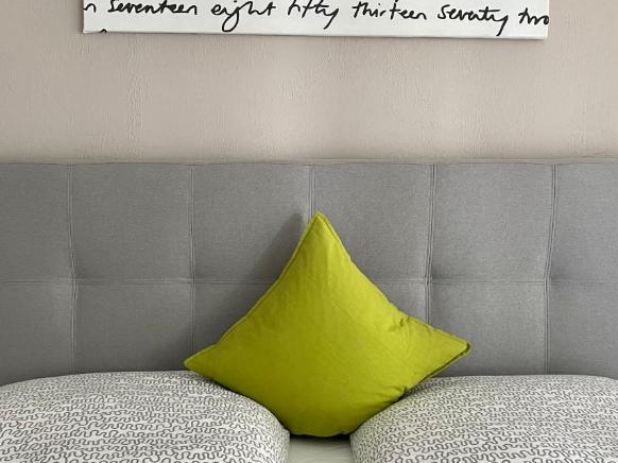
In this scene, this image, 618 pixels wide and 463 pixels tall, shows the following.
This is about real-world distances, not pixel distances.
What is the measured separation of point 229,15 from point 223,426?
3.78 feet

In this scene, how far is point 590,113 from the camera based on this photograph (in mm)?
2568

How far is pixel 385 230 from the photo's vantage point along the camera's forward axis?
2.41 m

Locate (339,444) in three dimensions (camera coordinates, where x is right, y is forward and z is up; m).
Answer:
(0.07, 2.21, -0.51)

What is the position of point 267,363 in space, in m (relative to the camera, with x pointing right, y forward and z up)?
(-0.10, 2.19, -0.31)

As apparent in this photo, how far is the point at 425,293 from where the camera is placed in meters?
2.44

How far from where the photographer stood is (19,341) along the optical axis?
2419mm

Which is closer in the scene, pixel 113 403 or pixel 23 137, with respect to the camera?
pixel 113 403

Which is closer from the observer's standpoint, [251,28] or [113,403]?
[113,403]

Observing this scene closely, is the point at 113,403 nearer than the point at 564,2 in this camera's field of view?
Yes

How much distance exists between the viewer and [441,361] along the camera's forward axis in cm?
226

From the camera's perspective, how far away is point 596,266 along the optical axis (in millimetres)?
2430

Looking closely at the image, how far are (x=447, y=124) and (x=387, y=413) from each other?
880 millimetres

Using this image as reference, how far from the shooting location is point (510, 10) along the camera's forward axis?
2.51 metres

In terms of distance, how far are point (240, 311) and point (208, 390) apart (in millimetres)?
354

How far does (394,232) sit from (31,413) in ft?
3.32

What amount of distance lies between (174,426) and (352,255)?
0.75m

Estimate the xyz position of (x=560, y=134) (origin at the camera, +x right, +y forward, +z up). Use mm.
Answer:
(701, 2573, 271)

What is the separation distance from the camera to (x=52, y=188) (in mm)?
2397

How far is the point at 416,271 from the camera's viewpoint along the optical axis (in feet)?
7.96

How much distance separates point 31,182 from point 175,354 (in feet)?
1.93
